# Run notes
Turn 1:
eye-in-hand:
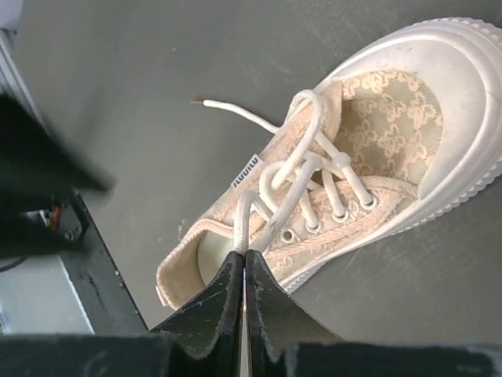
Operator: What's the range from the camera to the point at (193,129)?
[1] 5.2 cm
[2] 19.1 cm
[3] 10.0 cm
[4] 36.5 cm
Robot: [4] 36.5 cm
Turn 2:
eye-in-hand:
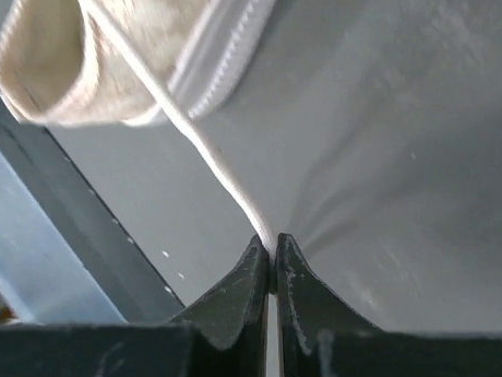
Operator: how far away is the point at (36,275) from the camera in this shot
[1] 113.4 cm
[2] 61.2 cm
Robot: [2] 61.2 cm
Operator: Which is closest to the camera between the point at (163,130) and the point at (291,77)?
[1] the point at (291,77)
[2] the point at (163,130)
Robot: [1] the point at (291,77)
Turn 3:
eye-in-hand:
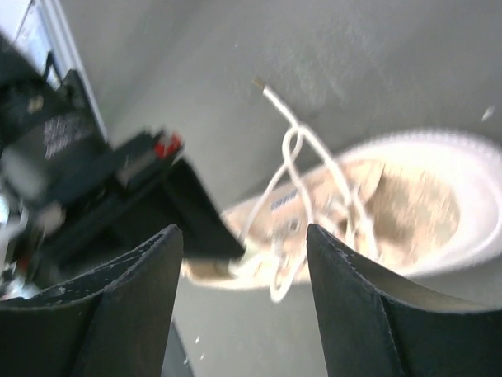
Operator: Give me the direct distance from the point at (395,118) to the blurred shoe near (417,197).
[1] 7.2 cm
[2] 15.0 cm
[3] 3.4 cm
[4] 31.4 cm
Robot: [1] 7.2 cm
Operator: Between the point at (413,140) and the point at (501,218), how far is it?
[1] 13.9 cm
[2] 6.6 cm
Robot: [2] 6.6 cm
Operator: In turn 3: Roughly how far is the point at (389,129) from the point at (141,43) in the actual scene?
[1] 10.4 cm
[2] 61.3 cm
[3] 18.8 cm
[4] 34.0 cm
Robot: [4] 34.0 cm
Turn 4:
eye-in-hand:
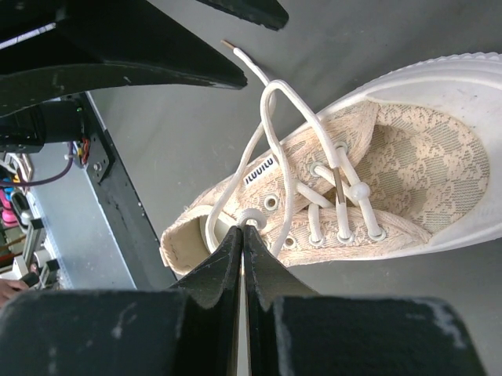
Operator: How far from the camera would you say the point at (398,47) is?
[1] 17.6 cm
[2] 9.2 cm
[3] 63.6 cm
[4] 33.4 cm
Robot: [1] 17.6 cm
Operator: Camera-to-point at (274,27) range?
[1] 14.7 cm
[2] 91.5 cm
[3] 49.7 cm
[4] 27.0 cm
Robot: [1] 14.7 cm
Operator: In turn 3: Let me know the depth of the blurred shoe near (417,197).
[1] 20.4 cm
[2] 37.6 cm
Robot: [1] 20.4 cm
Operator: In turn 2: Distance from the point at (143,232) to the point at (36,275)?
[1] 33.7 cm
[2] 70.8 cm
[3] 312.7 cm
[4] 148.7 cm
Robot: [1] 33.7 cm
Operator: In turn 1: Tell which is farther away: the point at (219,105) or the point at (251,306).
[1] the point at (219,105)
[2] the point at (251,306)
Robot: [1] the point at (219,105)
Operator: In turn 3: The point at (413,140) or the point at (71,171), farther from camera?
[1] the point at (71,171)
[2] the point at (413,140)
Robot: [2] the point at (413,140)
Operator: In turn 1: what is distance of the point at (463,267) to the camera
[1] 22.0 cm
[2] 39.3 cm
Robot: [1] 22.0 cm
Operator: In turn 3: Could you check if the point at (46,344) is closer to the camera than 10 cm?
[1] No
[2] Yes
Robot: [2] Yes
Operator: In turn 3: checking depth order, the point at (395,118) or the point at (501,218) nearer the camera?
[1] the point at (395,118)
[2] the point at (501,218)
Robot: [2] the point at (501,218)
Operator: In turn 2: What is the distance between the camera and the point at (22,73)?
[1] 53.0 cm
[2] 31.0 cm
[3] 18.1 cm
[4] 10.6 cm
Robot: [3] 18.1 cm
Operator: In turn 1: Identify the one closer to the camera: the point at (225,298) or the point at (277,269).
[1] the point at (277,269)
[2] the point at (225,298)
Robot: [2] the point at (225,298)
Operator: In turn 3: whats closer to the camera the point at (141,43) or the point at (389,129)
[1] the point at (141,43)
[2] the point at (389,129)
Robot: [2] the point at (389,129)
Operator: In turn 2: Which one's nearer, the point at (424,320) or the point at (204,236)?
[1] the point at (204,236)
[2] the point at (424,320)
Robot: [2] the point at (424,320)
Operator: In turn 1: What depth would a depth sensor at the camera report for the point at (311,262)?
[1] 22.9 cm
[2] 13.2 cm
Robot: [1] 22.9 cm
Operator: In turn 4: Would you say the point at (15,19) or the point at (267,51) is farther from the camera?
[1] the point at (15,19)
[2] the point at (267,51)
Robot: [2] the point at (267,51)
